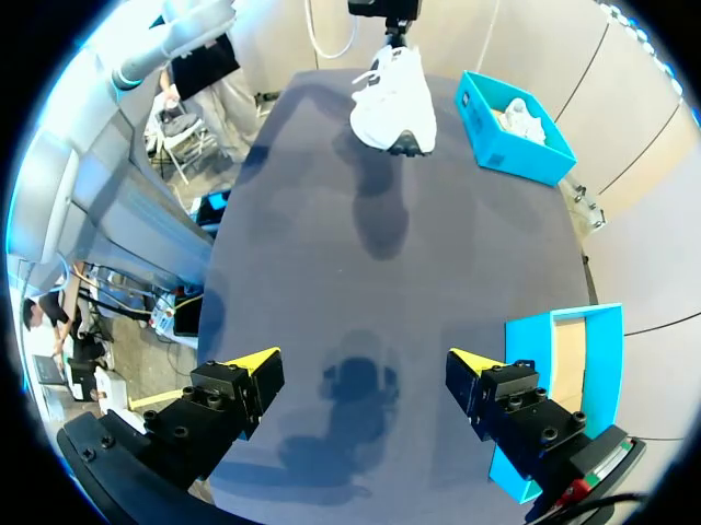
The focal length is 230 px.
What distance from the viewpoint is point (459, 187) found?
50.1 centimetres

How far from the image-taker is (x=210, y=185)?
57.29 inches

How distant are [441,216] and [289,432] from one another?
545mm

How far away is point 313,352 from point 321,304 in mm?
91

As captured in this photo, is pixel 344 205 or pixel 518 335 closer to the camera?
pixel 518 335

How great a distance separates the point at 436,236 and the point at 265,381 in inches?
17.12

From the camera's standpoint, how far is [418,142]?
0.208 meters

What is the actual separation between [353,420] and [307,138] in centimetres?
68.1

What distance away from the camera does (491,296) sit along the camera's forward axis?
1.381ft

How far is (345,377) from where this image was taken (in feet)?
1.238

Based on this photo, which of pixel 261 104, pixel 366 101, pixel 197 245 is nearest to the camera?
pixel 366 101

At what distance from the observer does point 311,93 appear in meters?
0.635

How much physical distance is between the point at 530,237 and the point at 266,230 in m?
0.625

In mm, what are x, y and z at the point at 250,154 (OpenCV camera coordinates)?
(-328, -325, 538)

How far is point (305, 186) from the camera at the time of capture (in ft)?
1.631

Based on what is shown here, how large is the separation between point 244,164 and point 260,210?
0.607 ft

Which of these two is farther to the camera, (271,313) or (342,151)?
(342,151)

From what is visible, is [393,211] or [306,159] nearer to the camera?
[393,211]

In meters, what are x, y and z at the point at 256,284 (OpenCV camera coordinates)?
(-0.219, 0.032, 0.427)

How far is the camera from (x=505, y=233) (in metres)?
0.466

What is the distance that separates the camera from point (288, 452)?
0.325 m

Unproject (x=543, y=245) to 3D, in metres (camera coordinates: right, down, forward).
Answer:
(0.454, -0.060, 0.458)

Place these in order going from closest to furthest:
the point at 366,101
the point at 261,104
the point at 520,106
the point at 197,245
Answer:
the point at 366,101, the point at 520,106, the point at 197,245, the point at 261,104
